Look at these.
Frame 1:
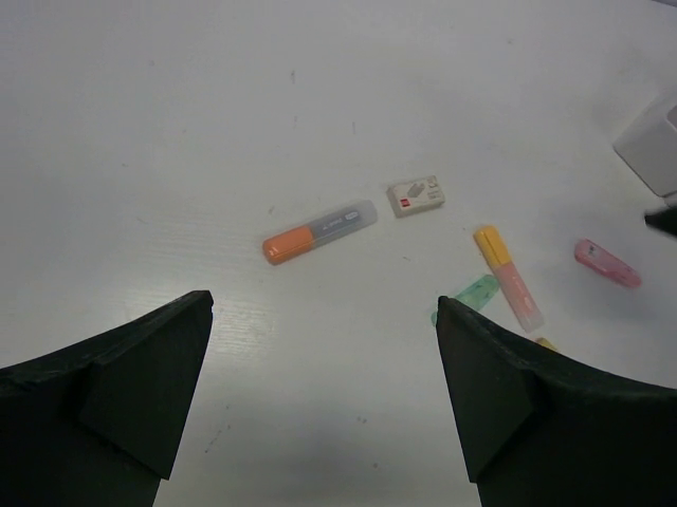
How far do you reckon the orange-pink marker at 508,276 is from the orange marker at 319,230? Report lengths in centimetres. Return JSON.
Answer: {"answer_cm": 20.2}
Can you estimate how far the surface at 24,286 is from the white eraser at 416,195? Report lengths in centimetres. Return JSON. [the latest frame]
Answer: {"answer_cm": 36.0}
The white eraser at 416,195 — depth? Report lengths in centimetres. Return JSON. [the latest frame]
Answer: {"answer_cm": 42.6}
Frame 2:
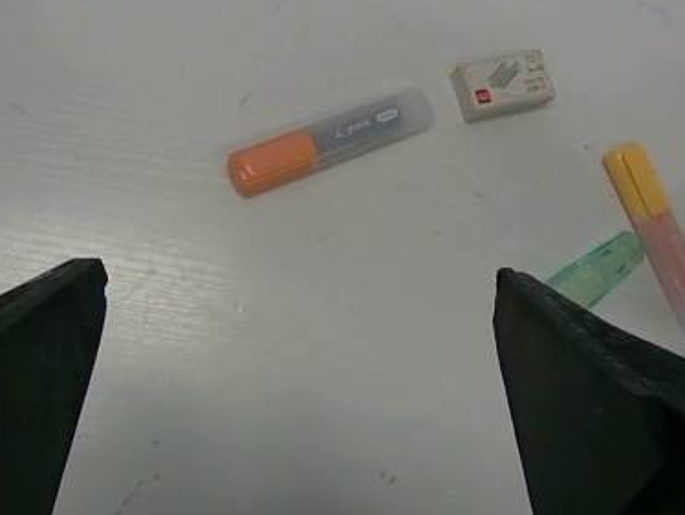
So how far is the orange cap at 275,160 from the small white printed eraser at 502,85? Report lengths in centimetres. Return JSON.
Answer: {"answer_cm": 14.0}
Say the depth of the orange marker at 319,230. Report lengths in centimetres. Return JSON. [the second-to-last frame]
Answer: {"answer_cm": 39.4}
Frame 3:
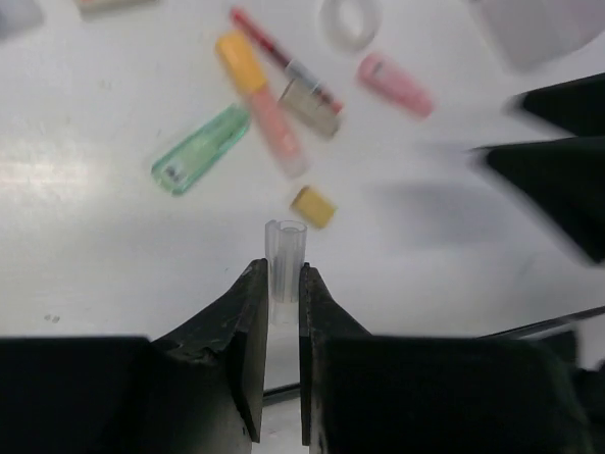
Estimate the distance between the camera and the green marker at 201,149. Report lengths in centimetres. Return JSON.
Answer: {"answer_cm": 28.6}
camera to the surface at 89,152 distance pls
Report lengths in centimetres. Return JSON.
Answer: {"answer_cm": 26.5}
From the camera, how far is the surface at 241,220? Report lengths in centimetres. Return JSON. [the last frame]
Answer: {"answer_cm": 31.4}
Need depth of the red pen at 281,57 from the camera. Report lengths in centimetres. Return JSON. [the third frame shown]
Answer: {"answer_cm": 31.7}
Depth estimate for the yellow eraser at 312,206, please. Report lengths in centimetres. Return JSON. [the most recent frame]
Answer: {"answer_cm": 33.0}
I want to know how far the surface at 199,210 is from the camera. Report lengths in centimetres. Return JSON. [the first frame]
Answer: {"answer_cm": 38.7}
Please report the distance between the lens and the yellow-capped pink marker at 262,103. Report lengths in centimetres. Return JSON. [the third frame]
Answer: {"answer_cm": 30.5}
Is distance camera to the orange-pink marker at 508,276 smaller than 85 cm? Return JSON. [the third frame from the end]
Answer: {"answer": true}
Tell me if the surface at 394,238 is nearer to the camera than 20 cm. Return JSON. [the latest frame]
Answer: {"answer": false}
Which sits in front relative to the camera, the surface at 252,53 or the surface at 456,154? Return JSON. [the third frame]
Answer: {"answer": "surface at 252,53"}
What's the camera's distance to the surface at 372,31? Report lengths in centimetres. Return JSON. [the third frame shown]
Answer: {"answer_cm": 36.1}
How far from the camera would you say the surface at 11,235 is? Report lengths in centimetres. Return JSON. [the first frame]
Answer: {"answer_cm": 34.6}
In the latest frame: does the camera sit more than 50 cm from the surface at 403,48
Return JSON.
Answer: {"answer": false}
